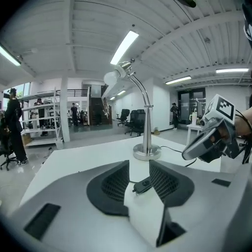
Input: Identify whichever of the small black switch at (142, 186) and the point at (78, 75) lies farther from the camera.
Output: It's the point at (78, 75).
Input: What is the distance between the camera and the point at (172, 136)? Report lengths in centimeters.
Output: It's 268.0 centimeters away.
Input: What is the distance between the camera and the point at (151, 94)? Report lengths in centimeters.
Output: Approximately 308.3 centimeters.
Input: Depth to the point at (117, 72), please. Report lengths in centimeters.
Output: It's 23.6 centimeters away.
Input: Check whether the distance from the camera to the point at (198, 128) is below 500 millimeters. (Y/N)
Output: N.
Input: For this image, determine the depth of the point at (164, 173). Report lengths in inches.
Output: Depth: 2.5 inches.
